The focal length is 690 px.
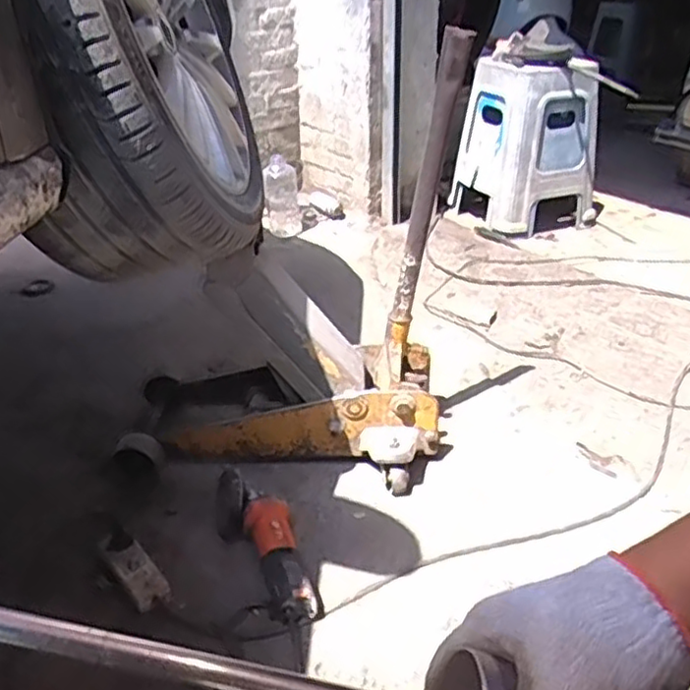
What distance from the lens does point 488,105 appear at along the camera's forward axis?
221.0 cm

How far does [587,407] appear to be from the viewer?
135.9 cm

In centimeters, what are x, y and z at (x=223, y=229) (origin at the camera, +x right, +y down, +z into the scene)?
(-15.9, -15.1, 90.9)

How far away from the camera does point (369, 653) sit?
0.921m

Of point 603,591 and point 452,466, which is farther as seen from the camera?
point 452,466

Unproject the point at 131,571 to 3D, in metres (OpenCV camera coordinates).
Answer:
(-0.314, 0.333, 1.019)

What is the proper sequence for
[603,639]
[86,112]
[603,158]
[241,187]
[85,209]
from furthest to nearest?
[603,158] > [241,187] > [85,209] > [86,112] > [603,639]

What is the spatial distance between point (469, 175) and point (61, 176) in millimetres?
1877

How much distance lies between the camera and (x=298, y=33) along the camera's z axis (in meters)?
2.407

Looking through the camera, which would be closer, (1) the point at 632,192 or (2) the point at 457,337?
(2) the point at 457,337

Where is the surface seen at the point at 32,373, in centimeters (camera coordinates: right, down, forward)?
(-72.8, 6.5, 161.7)

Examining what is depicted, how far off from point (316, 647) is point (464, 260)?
121.9cm

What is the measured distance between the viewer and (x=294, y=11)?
2.376m

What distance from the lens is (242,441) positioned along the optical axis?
1237mm

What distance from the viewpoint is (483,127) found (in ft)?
7.394

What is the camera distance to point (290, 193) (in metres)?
2.233

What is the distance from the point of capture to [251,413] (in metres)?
1.243

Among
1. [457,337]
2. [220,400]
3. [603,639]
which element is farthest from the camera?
[457,337]

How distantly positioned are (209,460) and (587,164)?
1598 mm

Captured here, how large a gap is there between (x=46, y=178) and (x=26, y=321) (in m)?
1.300

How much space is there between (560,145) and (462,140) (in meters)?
0.414

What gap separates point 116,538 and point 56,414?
0.374 meters

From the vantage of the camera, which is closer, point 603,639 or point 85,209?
point 603,639
